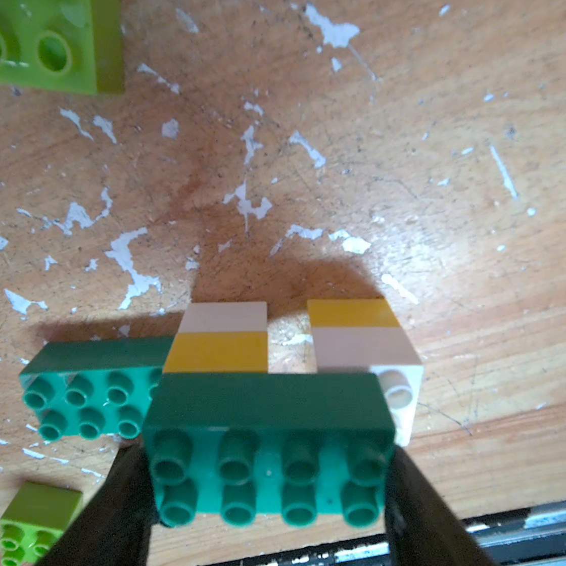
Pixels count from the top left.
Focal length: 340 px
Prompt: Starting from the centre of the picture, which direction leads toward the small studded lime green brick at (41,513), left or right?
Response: left

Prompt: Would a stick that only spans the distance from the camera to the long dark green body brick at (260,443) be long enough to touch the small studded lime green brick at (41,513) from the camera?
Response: no

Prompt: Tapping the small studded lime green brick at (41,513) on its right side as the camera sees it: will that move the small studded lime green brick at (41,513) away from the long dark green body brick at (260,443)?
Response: yes

